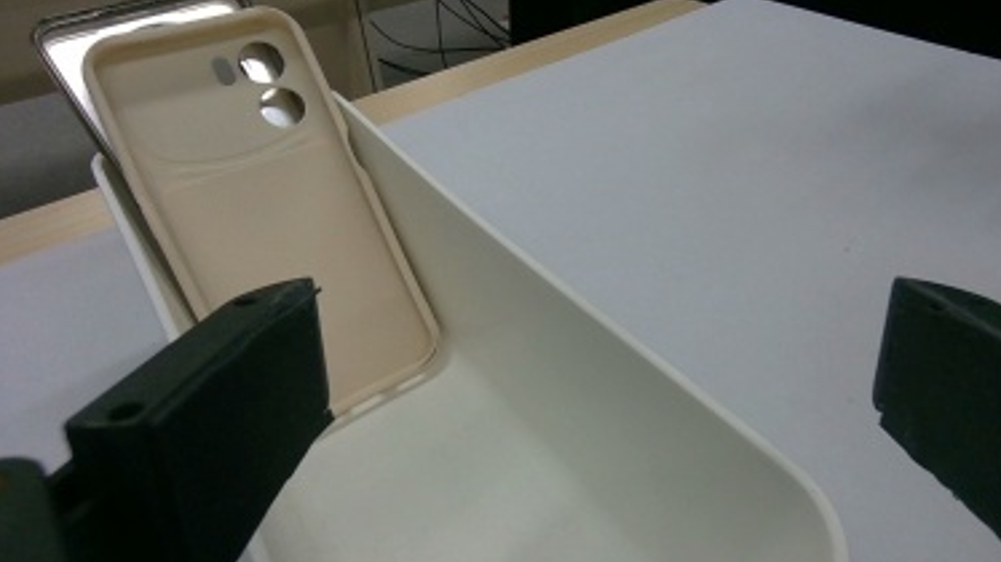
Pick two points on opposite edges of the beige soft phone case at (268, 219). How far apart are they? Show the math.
Real span ≈ 16.7 cm
Endpoints: (177, 26), (356, 403)
Span in pixels = √((356 - 177)² + (403 - 26)²) = 417 px
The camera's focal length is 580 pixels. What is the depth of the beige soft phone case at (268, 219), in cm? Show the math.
Depth = focal length · real span / span in pixels = 580 · 16.7 / 417 = 23.2 cm
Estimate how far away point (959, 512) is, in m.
0.21
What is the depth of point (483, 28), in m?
1.94
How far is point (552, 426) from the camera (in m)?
0.21
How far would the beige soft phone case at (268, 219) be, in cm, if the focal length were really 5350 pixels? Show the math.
Depth = focal length · real span / span in pixels = 5350 · 16.7 / 417 = 214.3 cm
